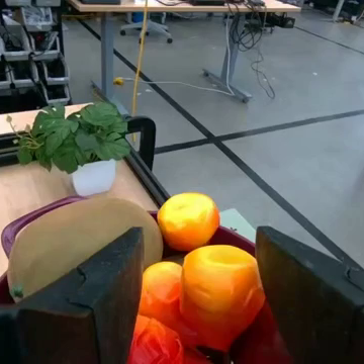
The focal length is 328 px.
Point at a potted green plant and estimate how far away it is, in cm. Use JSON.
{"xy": [75, 142], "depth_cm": 43.1}
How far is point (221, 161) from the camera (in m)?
2.138
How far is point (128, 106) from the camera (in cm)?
259.6
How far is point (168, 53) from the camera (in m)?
3.753
